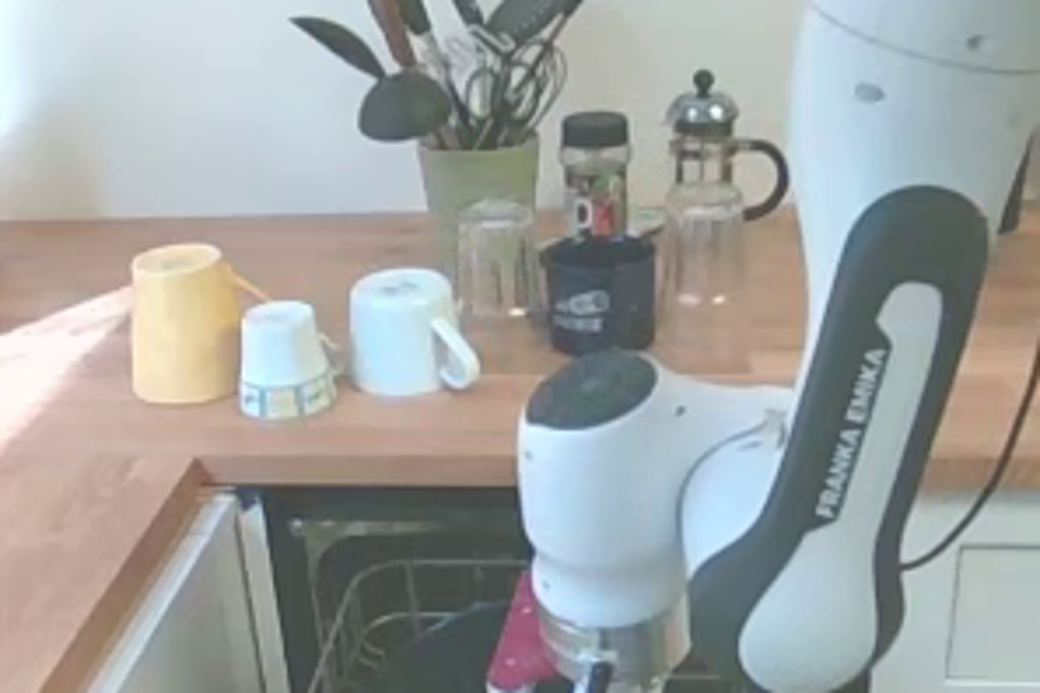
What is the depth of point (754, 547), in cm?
63.2
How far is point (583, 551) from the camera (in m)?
0.726
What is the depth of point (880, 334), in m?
0.584
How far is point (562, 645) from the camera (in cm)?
77.5
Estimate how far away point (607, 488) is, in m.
0.705
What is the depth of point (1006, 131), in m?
0.580
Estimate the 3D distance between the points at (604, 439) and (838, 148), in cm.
18.7
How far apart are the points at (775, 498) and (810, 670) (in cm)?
8.5
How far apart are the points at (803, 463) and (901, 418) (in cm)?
4.5
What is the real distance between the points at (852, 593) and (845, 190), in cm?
18.1
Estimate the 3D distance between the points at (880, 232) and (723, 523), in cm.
16.9
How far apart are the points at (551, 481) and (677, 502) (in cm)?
7.0
